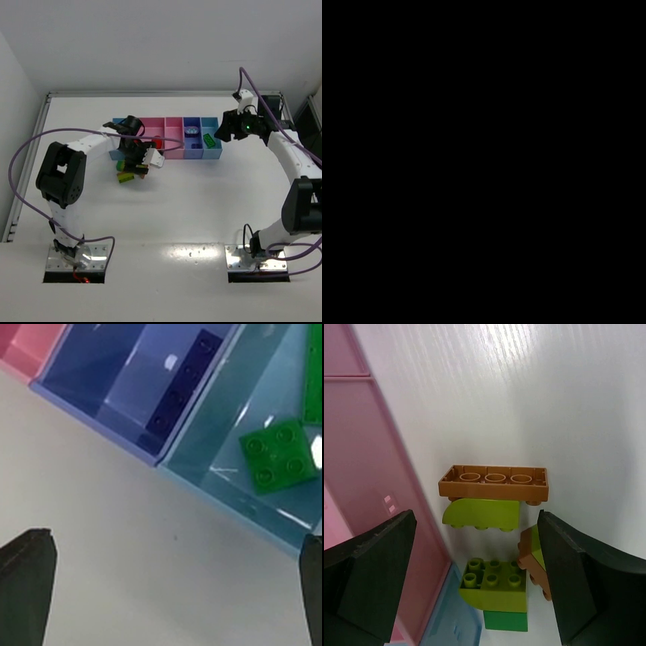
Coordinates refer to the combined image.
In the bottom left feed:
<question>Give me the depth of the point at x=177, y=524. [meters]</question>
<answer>0.336 m</answer>
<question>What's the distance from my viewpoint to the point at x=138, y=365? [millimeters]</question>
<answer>342 mm</answer>
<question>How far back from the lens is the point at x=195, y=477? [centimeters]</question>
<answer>28.1 cm</answer>
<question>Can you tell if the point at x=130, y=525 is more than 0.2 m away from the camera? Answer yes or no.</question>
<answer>yes</answer>
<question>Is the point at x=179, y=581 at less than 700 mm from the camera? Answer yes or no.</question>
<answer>yes</answer>
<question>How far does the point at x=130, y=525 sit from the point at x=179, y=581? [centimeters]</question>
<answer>4.2 cm</answer>
